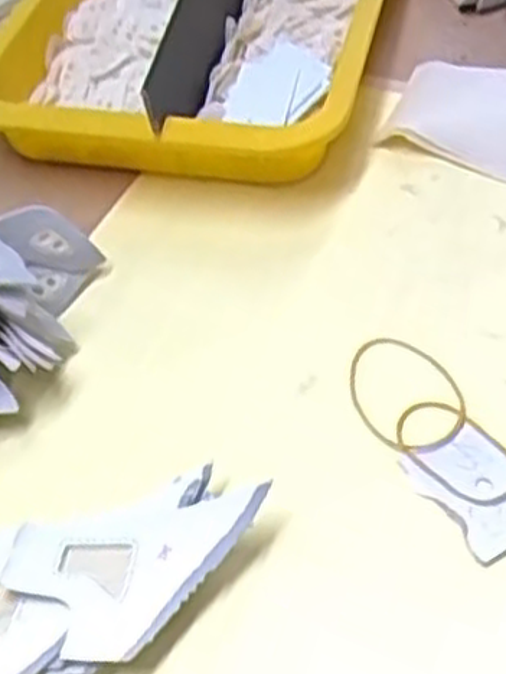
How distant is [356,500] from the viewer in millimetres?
365

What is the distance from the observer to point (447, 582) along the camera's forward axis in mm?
339

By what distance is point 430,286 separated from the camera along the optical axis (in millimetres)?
430

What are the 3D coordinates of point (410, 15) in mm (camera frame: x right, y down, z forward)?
(93, -190, 578)

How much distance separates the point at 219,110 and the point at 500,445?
8.71 inches

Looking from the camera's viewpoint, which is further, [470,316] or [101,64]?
[101,64]

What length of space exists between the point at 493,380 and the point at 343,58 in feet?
0.659

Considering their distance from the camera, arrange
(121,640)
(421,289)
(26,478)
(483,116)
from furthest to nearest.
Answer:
(483,116) > (421,289) > (26,478) > (121,640)

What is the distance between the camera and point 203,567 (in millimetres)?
332

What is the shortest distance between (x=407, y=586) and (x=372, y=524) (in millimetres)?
28

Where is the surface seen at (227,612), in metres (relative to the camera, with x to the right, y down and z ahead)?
(-0.009, 0.095, 0.338)

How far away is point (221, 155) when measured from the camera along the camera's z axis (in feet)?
1.503

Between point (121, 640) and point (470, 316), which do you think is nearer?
point (121, 640)

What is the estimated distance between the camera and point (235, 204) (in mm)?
475

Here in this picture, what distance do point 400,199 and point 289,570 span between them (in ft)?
0.661

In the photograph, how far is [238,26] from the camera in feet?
1.833

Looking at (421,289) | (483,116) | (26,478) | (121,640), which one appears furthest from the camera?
(483,116)

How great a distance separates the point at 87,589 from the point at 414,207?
9.40 inches

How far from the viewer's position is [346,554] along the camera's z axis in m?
0.351

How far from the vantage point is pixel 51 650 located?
0.317m

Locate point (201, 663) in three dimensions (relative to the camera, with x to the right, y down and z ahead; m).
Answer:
(-0.017, 0.109, 0.326)

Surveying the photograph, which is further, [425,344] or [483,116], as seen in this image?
[483,116]

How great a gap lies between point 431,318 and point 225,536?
0.466 feet
